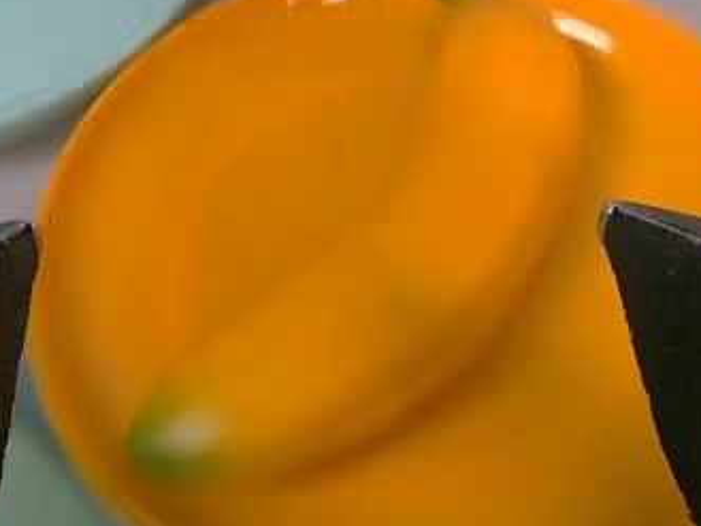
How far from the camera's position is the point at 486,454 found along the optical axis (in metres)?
0.200

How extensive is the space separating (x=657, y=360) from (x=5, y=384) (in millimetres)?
70

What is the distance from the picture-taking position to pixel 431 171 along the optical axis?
20.3 cm

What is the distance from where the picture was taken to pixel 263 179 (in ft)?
0.800

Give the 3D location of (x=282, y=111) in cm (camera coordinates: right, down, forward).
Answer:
(-2.1, -4.6, 25.3)

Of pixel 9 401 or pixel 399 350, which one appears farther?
pixel 399 350

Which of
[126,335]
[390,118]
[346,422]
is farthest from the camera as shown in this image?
[390,118]

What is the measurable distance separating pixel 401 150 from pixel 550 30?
0.168 feet

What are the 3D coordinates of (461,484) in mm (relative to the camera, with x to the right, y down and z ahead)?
(24, 49, 196)

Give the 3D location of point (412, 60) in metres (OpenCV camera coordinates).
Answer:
(0.019, -0.062, 0.258)

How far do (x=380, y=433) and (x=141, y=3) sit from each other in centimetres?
17.4

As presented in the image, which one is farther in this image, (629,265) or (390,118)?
(390,118)

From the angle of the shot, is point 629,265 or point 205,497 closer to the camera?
point 629,265

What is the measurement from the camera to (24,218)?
24.6cm

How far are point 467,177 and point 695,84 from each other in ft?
0.254

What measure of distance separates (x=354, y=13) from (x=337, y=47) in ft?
0.042

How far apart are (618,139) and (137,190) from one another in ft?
0.442

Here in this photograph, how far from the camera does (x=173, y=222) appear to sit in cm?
23.6

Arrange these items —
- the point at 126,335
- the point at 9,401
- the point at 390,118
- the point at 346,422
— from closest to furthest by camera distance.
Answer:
the point at 9,401
the point at 346,422
the point at 126,335
the point at 390,118

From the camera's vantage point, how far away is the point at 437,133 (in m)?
0.210

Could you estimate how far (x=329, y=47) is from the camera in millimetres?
261

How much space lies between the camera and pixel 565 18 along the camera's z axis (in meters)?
0.245

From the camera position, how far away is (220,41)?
10.14 inches
